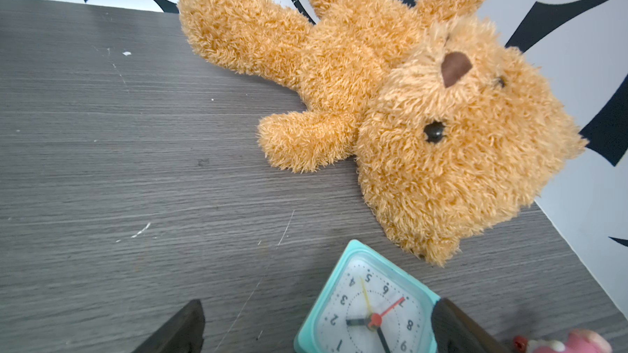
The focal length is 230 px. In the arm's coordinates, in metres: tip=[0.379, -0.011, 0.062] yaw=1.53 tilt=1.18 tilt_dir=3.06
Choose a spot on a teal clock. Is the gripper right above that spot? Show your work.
Teal clock: at (370, 320)
Where the gripper would land: (319, 322)
Gap right in the image ≈ 0.026 m
Gap up in the image ≈ 0.001 m
Image right, in the arm's axes = (cos(yaw), sin(yaw)) = (cos(1.53), sin(1.53)) = (0.041, 0.999)
Image up, in the arm's axes = (-sin(yaw), cos(yaw)) = (-0.999, 0.041)
Move = gap right × image right + gap up × image up = 0.026 × (0.041, 0.999) + 0.001 × (-0.999, 0.041) = (0.000, 0.026) m
Goal = tip + move = (0.379, -0.011) + (0.000, 0.026) = (0.379, 0.015) m
Distance to move = √(0.000² + 0.026²) = 0.026 m
Lined up (within 0.02 m)? 0.026 ≥ 0.02, so no
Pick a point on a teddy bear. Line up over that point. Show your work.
Teddy bear: at (418, 110)
Where the gripper would land: (319, 322)
Gap right in the image ≈ 0.048 m
Gap up in the image ≈ 0.089 m
Image right, in the arm's axes = (cos(yaw), sin(yaw)) = (cos(1.53), sin(1.53)) = (0.041, 0.999)
Image up, in the arm's axes = (-sin(yaw), cos(yaw)) = (-0.999, 0.041)
Move = gap right × image right + gap up × image up = 0.048 × (0.041, 0.999) + 0.089 × (-0.999, 0.041) = (-0.087, 0.052) m
Goal = tip + move = (0.379, -0.011) + (-0.087, 0.052) = (0.292, 0.041) m
Distance to move = √((-0.087)² + 0.052²) = 0.101 m
Lined up before the move (within 0.02 m)? 0.101 ≥ 0.02, so no
